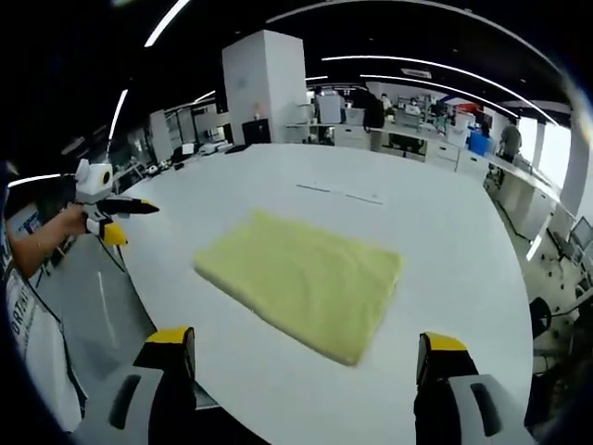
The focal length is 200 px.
(1) What distance separates the surface at x=247, y=106 from the surface at x=145, y=185, in centimeters?
Solution: 224
(2) At what distance from the camera does the surface at x=247, y=106 appear, in centimeters?
Solution: 244
(3) Which is closer to where the photo was taken from, the surface at x=291, y=81 or the surface at x=275, y=151?
Solution: surface at x=275, y=151
(4) Which is nearer to us in this shot, the surface at x=353, y=311 or the surface at x=269, y=118?
Solution: surface at x=353, y=311
(5) For the surface at x=145, y=185 and the surface at x=259, y=113, whose distance to the camera is larger?
Solution: surface at x=259, y=113
(6) Estimate the distance that separates the surface at x=353, y=311 and the surface at x=259, y=113. (in centimeters)
Solution: 308
(7) Tell me the distance between the surface at x=275, y=151 and the surface at x=291, y=81. (in centimeters)
Solution: 241
